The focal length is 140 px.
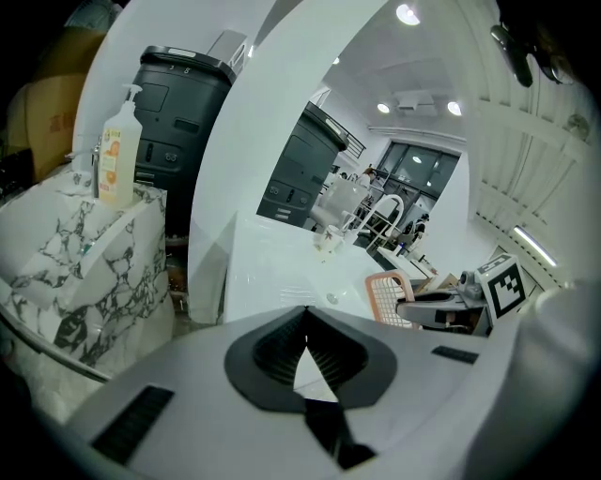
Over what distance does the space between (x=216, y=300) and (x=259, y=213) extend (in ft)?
1.768

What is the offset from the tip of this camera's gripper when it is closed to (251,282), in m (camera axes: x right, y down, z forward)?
(-0.108, 0.033, 0.150)

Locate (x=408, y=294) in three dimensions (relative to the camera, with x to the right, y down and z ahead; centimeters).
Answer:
(16.4, 8.8, 18.1)

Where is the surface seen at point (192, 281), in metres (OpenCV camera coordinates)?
(-0.503, 0.198, 0.535)

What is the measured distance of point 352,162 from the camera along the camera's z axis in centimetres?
638.9

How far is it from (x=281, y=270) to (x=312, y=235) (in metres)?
0.243

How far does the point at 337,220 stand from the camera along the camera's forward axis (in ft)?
4.430

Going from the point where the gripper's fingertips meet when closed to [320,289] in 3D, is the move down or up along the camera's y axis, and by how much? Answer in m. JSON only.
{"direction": "down", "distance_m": 0.149}

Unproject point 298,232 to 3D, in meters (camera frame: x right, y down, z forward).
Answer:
(-0.018, -0.025, 0.551)

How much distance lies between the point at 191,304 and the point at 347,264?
2.772ft

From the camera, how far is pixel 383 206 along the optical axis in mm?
2714

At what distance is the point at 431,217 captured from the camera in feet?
12.398

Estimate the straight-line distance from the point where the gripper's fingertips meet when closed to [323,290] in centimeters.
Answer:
47.7

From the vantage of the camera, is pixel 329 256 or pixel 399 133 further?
pixel 399 133

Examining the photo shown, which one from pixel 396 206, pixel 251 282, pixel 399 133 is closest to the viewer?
pixel 251 282

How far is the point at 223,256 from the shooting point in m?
0.526

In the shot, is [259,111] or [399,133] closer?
[259,111]

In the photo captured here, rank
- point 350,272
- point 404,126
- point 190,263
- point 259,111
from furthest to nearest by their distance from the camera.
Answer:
point 404,126 → point 350,272 → point 190,263 → point 259,111

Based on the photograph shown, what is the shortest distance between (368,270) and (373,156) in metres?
7.445

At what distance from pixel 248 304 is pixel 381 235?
295.8 centimetres

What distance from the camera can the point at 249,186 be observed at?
0.419 meters

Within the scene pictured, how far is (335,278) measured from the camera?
612 millimetres

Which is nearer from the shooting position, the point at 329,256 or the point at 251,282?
the point at 251,282

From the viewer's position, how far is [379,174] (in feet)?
19.373

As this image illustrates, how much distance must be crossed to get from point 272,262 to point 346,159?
7301 mm

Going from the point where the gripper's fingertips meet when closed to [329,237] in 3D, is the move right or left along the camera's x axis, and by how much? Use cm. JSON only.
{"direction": "right", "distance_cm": 9.3}

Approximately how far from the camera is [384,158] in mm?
5844
